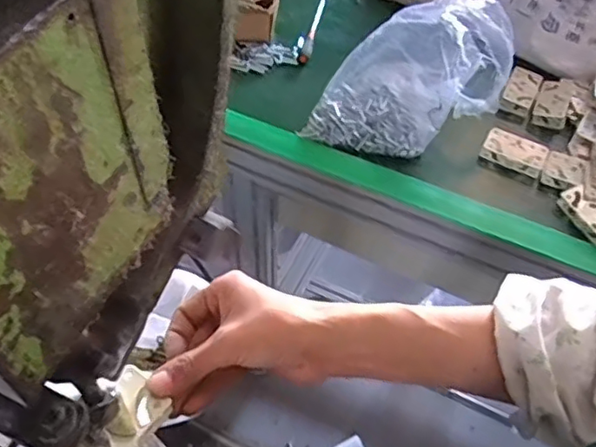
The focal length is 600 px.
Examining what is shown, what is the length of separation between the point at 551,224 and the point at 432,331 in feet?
1.443

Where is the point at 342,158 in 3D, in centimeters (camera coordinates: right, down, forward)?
(5.9, -8.6, 78.9)

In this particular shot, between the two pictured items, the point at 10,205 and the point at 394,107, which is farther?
the point at 394,107

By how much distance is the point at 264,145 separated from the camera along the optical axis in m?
0.803

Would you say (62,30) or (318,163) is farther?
(318,163)

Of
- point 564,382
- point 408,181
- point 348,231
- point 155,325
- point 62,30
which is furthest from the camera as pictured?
point 348,231

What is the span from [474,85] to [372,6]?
315 millimetres

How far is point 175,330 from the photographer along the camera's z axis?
0.427 meters

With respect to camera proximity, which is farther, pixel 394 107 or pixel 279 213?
pixel 279 213

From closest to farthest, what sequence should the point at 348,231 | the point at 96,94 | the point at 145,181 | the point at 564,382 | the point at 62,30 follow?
the point at 62,30 < the point at 96,94 < the point at 145,181 < the point at 564,382 < the point at 348,231

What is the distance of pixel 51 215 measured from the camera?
181mm

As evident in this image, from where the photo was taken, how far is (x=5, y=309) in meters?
0.177

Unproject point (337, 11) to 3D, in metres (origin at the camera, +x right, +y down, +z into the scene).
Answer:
(0.066, -0.356, 0.989)

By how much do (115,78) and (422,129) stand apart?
651mm

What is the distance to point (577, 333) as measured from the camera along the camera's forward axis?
0.375m

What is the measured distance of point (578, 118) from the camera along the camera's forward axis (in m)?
0.836

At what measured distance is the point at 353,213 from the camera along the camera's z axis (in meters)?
0.836

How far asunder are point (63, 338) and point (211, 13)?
0.138m

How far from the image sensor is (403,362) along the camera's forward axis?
0.394 meters

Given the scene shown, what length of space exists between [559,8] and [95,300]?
879 mm

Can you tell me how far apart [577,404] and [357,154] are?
47.9 cm

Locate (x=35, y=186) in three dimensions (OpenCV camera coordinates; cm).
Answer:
(-7.5, -1.1, 16.9)

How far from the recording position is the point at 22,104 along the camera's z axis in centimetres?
15.1
